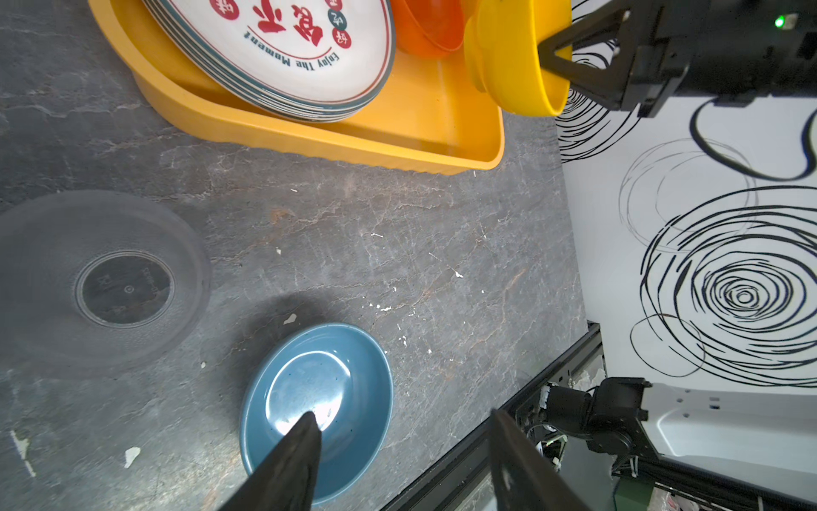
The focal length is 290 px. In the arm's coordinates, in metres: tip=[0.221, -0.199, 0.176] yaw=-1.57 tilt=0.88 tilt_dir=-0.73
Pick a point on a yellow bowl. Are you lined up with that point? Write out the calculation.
Yellow bowl: at (506, 27)
Spot straight below the gripper: (263, 356)
Error right in the image ≈ 0.108 m
Error up in the image ≈ 0.222 m
Image right, in the arm's axes = (cos(yaw), sin(yaw)) = (cos(-1.57), sin(-1.57)) = (0.001, -1.000)
Image up, in the arm's axes = (-sin(yaw), cos(yaw)) = (1.000, 0.001)
Move = error right * image right + error up * image up = 0.108 * (0.001, -1.000) + 0.222 * (1.000, 0.001) = (0.222, -0.108) m
New position = tip + move = (0.221, -0.199) + (0.222, -0.108) = (0.443, -0.307) m
Distance to move = sqrt(0.222^2 + (-0.108)^2) = 0.247 m
Lined up (within 0.02 m)? 0.247 >= 0.02, so no
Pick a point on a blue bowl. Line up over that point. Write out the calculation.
Blue bowl: at (327, 373)
Spot straight below the gripper: (263, 356)
Error right in the image ≈ 0.052 m
Error up in the image ≈ -0.018 m
Image right, in the arm's axes = (cos(yaw), sin(yaw)) = (cos(-1.57), sin(-1.57)) = (0.001, -1.000)
Image up, in the arm's axes = (-sin(yaw), cos(yaw)) = (1.000, 0.001)
Move = error right * image right + error up * image up = 0.052 * (0.001, -1.000) + (-0.018) * (1.000, 0.001) = (-0.018, -0.052) m
New position = tip + move = (0.221, -0.199) + (-0.018, -0.052) = (0.203, -0.251) m
Distance to move = sqrt((-0.018)^2 + (-0.052)^2) = 0.055 m
Lined up already (within 0.02 m)? 0.055 >= 0.02, so no
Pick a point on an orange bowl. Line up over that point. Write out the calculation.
Orange bowl: at (421, 33)
Spot straight below the gripper: (263, 356)
Error right in the image ≈ 0.114 m
Error up in the image ≈ 0.296 m
Image right, in the arm's axes = (cos(yaw), sin(yaw)) = (cos(-1.57), sin(-1.57)) = (0.001, -1.000)
Image up, in the arm's axes = (-sin(yaw), cos(yaw)) = (1.000, 0.001)
Move = error right * image right + error up * image up = 0.114 * (0.001, -1.000) + 0.296 * (1.000, 0.001) = (0.296, -0.114) m
New position = tip + move = (0.221, -0.199) + (0.296, -0.114) = (0.517, -0.313) m
Distance to move = sqrt(0.296^2 + (-0.114)^2) = 0.317 m
Lined up already (within 0.02 m)? 0.317 >= 0.02, so no
